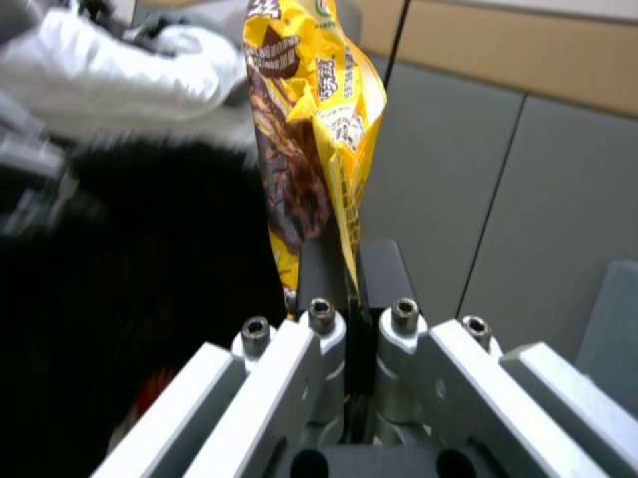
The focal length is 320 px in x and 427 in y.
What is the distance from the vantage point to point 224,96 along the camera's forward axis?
3.889 feet

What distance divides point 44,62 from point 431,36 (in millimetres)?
1315

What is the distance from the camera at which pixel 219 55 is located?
122.2 cm

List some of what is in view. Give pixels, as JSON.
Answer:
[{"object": "yellow snack wrapper", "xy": [312, 126]}]

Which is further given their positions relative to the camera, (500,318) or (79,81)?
(500,318)

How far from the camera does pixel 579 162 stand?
110.5cm

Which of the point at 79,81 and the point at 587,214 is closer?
the point at 79,81

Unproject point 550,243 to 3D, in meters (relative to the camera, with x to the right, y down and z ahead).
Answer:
(0.823, 0.009, 1.144)

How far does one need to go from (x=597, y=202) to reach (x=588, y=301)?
0.25 meters

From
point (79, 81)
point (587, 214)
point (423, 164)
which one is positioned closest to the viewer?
point (79, 81)

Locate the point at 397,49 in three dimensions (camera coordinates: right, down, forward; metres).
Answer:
(0.346, -0.637, 1.434)

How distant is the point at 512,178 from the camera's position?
1203 mm

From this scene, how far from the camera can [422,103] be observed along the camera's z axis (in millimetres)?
1376

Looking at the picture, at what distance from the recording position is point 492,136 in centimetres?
123.9

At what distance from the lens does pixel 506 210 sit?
1213 millimetres

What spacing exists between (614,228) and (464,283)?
19.10 inches

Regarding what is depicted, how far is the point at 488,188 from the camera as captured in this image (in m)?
1.25

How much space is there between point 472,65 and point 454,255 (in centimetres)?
57.1
